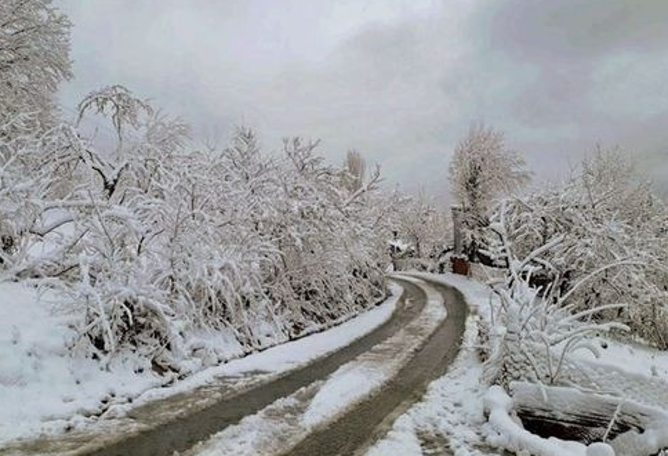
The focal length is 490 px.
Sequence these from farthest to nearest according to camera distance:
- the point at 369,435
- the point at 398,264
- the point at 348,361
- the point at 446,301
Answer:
the point at 398,264, the point at 446,301, the point at 348,361, the point at 369,435

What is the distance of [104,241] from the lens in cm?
935

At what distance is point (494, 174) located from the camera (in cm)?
3725

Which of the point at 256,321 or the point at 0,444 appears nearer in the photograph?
the point at 0,444

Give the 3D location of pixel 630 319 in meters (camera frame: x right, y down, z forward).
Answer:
(9.57, 2.96, 17.31)

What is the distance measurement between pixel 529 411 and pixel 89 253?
827cm

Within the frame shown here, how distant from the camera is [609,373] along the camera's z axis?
9.33 m

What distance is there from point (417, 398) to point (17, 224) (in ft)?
26.6

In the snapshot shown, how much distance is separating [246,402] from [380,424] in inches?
80.7

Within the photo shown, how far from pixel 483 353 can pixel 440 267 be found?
33176mm

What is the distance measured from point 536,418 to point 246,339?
699 cm

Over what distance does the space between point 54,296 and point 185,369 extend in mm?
2881

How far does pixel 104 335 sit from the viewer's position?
26.5 ft

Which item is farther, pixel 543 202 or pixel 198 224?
pixel 543 202

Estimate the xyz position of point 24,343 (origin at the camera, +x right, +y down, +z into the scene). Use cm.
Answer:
(-477, 178, 725)

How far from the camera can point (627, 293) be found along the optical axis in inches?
673

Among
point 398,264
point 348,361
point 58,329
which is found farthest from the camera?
point 398,264

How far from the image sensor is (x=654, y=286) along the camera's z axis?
16787 millimetres

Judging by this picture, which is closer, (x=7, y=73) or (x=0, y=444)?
(x=0, y=444)

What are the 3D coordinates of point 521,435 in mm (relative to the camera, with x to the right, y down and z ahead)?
(2268, 2544, 6446)

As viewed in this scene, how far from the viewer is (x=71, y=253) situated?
9.47 meters

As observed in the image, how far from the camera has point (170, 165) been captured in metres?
11.4

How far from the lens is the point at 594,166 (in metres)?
25.6
